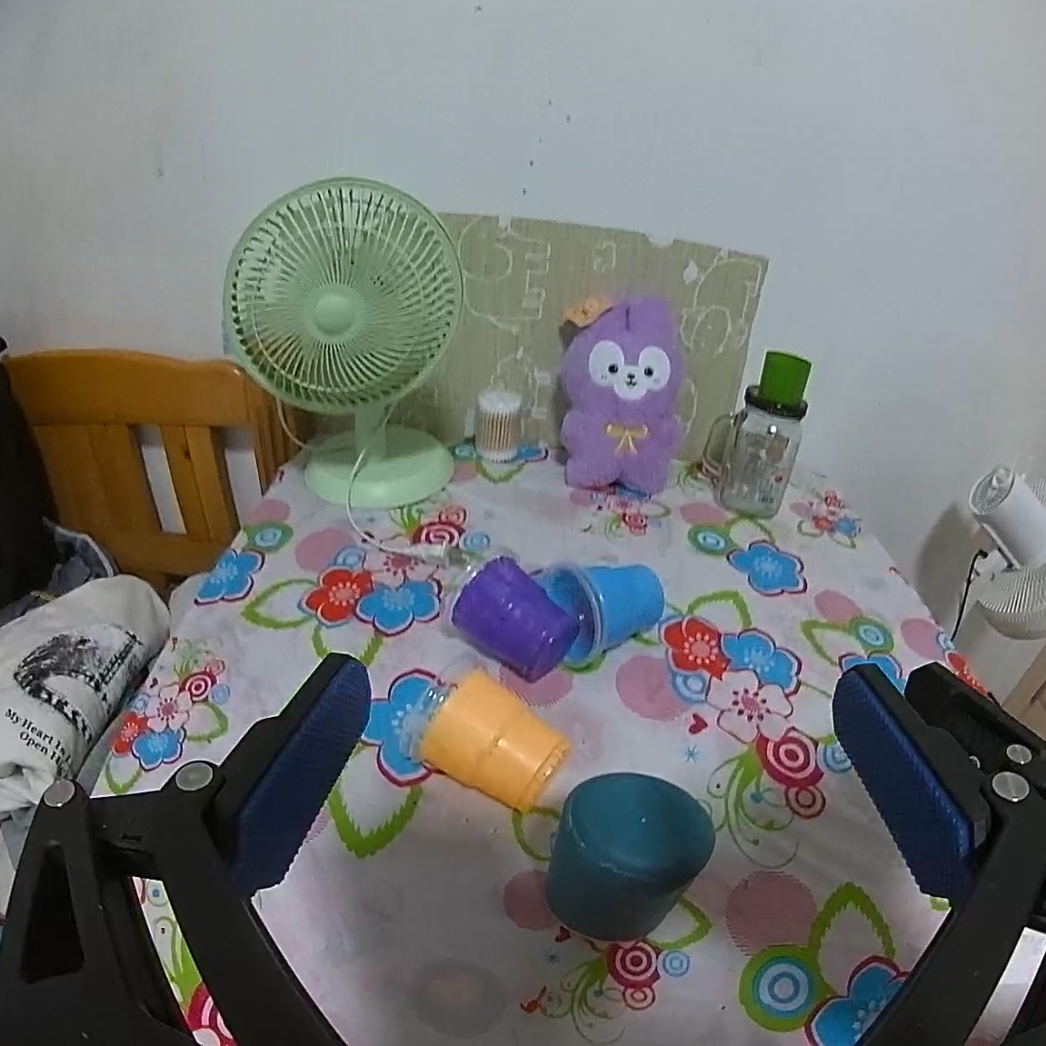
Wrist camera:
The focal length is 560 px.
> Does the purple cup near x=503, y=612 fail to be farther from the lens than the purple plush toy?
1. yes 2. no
1
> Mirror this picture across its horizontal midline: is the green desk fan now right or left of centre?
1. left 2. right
1
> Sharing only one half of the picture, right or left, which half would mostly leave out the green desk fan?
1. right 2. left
1
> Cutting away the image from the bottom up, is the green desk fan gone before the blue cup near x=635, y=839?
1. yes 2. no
2
